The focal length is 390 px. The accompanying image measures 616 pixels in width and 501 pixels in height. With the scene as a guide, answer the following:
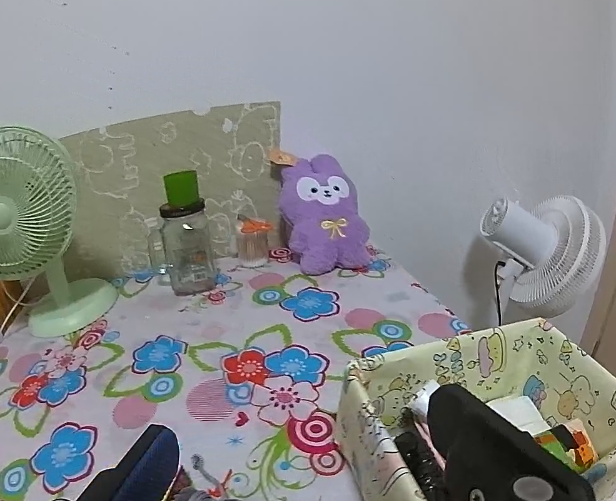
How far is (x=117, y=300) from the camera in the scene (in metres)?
0.591

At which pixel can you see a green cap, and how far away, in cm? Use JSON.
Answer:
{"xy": [182, 187], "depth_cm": 54.7}

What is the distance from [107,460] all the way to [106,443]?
2.3 cm

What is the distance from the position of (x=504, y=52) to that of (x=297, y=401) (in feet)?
2.835

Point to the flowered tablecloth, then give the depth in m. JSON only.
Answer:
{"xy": [220, 357], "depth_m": 0.433}

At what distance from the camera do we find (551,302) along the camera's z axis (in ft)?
2.178

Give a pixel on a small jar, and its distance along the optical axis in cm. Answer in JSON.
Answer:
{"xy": [253, 244], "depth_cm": 65.8}

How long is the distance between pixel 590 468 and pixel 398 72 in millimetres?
734

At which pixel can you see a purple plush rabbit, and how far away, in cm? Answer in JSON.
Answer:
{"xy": [323, 214], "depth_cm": 63.0}

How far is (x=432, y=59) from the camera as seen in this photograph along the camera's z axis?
70.6 centimetres

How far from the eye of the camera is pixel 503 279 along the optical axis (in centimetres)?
74.9

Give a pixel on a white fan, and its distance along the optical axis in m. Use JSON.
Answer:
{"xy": [551, 249], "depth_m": 0.695}

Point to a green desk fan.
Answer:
(10,212)

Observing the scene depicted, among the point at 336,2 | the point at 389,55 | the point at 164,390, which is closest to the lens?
the point at 164,390

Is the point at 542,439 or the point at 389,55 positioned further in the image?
the point at 389,55

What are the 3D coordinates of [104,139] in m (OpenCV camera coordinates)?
(-0.360, -0.211, 0.600)

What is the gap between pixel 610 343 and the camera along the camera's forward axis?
98.4 centimetres

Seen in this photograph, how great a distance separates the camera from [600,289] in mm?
1034

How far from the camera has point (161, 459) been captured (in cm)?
9.1

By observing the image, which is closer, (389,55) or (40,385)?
(40,385)

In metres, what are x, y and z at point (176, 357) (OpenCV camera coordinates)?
(-0.161, 0.124, 0.436)

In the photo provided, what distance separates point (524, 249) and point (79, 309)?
0.831 m

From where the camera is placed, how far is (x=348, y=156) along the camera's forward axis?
0.738 m
